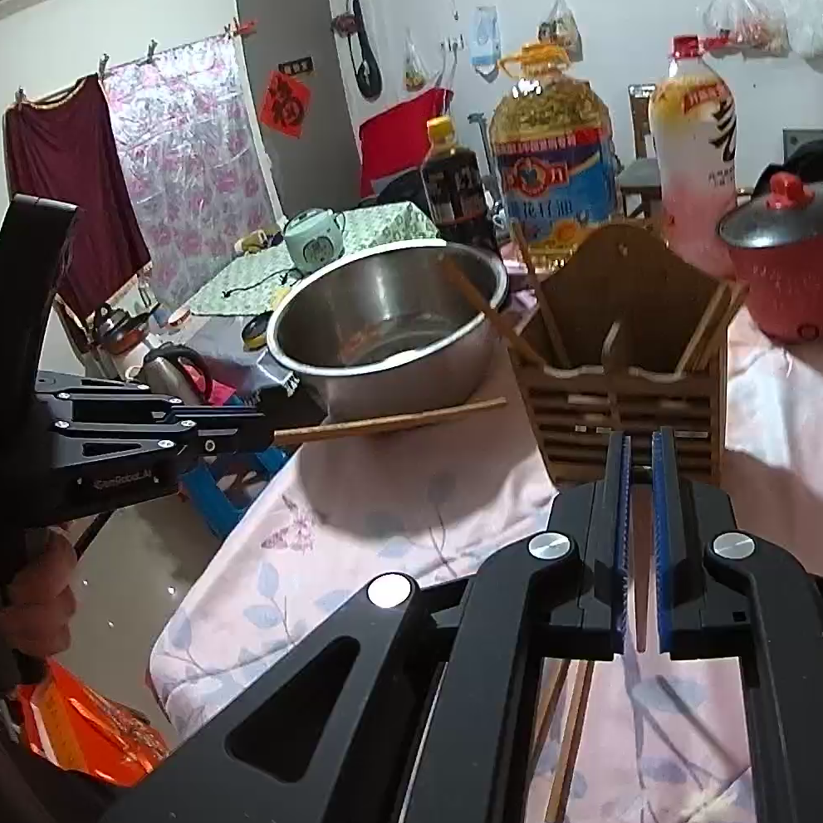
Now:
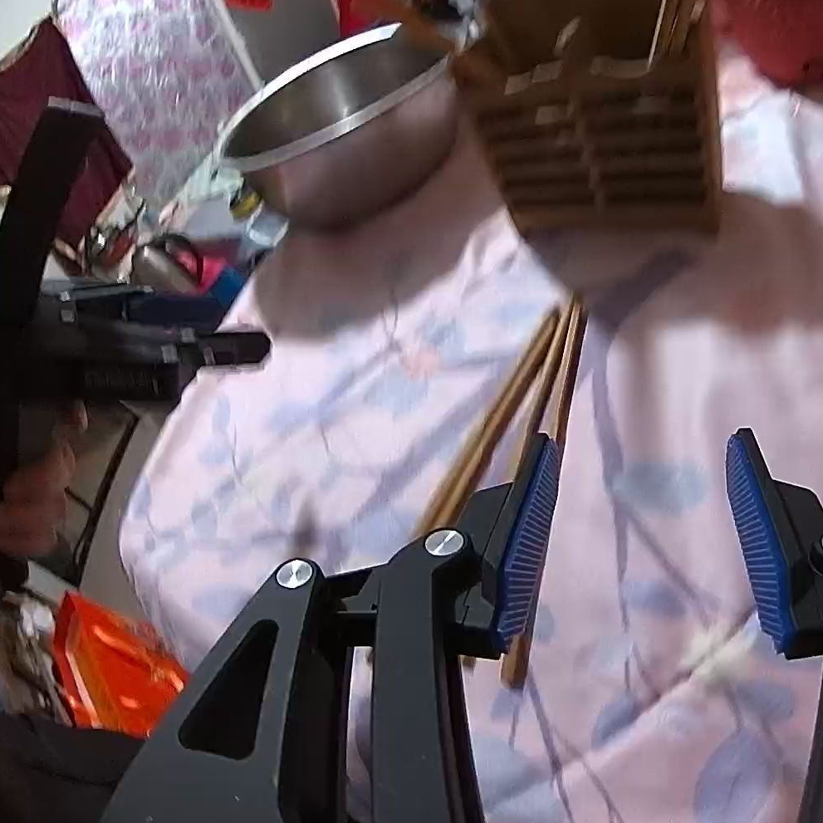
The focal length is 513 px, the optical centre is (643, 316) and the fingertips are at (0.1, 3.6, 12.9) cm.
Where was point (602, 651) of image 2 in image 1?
[623, 804]
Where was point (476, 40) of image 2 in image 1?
[529, 315]
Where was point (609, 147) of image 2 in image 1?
[637, 429]
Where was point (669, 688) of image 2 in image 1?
out of view
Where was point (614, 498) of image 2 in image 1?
[634, 702]
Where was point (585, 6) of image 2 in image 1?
[622, 298]
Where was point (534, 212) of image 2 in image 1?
[567, 466]
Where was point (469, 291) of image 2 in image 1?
[509, 522]
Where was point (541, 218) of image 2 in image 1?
[571, 471]
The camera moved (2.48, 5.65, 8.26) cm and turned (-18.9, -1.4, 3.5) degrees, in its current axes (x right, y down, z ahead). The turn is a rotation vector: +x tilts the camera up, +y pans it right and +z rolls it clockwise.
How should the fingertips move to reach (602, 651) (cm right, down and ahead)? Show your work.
Same point in image 1: (623, 804)
Lens distortion: too large to triangulate
Depth: about 17.3 cm
Right of the camera: about -1.6 cm
Down from the camera: about 13.4 cm
Offset = (right, down, depth) - fingertips = (-1.6, 13.4, 17.3) - (0.1, 3.6, 12.9) = (-1.7, 9.8, 4.4) cm
Is that point where the fingertips would close? no
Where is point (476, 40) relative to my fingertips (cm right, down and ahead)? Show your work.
Same point in image 1: (529, 315)
Lens distortion: too large to triangulate
Depth: about 26.4 cm
Right of the camera: about -10.0 cm
Down from the camera: about -16.6 cm
Offset = (right, down, depth) - fingertips = (-10.0, -16.6, 26.4) - (0.1, 3.6, 12.9) = (-10.1, -20.2, 13.5) cm
Is that point where the fingertips would close? no
